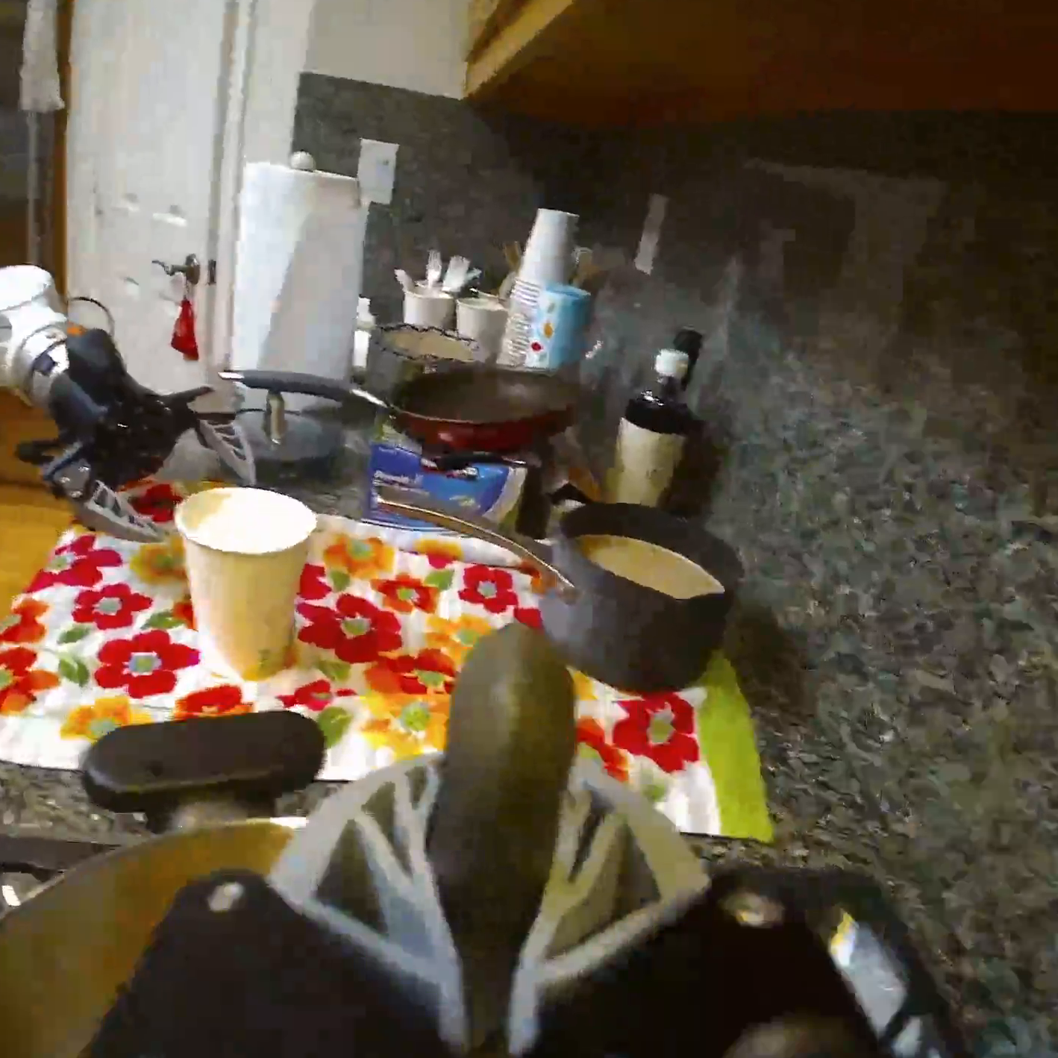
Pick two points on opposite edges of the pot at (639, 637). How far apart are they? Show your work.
Actual size: about 27.7 cm
Edges: (378, 498), (724, 633)
Apparent size = sqrt((724 - 378)^2 + (633 - 498)^2) = 371 px
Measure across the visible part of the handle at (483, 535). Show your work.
Actual size: about 15.6 cm
Edges: (378, 488), (564, 572)
Apparent size = sqrt((564 - 378)^2 + (572 - 488)^2) = 204 px
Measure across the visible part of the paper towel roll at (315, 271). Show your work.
Actual size: about 15.1 cm
Edges: (236, 266), (361, 275)
Apparent size = sqrt((361 - 236)^2 + (275 - 266)^2) = 125 px
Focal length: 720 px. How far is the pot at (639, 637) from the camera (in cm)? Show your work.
Distance from the camera = focal length * actual size / apparent size = 720 * 27.7 / 371 = 53.8 cm
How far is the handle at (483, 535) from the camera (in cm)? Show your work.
Distance from the camera = focal length * actual size / apparent size = 720 * 15.6 / 204 = 55.1 cm
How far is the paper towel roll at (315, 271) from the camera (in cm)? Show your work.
Distance from the camera = focal length * actual size / apparent size = 720 * 15.1 / 125 = 87.0 cm
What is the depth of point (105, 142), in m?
1.72
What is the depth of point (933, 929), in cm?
40.3
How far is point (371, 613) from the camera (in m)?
0.58
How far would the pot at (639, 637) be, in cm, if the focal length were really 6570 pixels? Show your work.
Distance from the camera = focal length * actual size / apparent size = 6570 * 27.7 / 371 = 490.5 cm
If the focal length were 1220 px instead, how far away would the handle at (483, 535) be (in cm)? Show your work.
Distance from the camera = focal length * actual size / apparent size = 1220 * 15.6 / 204 = 93.3 cm
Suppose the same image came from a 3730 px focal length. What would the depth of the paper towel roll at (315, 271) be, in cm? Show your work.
Distance from the camera = focal length * actual size / apparent size = 3730 * 15.1 / 125 = 450.6 cm
